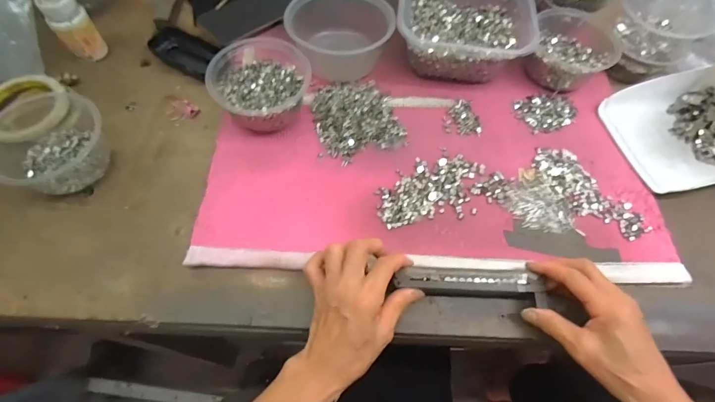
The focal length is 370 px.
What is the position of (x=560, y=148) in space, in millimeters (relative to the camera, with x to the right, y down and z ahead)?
(255, -66, 469)

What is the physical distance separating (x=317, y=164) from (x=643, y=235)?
377mm

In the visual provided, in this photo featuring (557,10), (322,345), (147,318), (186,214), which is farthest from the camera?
(557,10)

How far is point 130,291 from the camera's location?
36.9cm

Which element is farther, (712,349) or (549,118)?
(549,118)

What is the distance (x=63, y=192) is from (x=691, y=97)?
786 millimetres

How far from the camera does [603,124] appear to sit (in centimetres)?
49.1

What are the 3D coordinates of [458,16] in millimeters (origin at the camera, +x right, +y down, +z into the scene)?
(147, -269, 545)

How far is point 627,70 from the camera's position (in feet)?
1.693

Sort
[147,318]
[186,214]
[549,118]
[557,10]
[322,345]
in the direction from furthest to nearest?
[557,10] > [549,118] > [186,214] > [147,318] > [322,345]

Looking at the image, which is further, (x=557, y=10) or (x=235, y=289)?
(x=557, y=10)

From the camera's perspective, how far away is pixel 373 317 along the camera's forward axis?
326 mm

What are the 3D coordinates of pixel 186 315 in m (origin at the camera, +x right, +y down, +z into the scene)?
(-0.168, 0.113, 0.368)

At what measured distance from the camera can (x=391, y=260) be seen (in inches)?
13.94

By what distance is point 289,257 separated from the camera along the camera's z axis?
38.7 cm

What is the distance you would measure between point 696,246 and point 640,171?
0.338 feet

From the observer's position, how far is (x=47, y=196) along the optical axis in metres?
0.409

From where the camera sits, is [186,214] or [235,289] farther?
[186,214]

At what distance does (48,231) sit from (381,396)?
0.451m

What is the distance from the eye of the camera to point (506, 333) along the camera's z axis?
38.1 centimetres

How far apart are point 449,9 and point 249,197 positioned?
0.389 meters

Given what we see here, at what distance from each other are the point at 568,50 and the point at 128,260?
612 millimetres

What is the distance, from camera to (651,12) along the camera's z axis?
0.554 metres
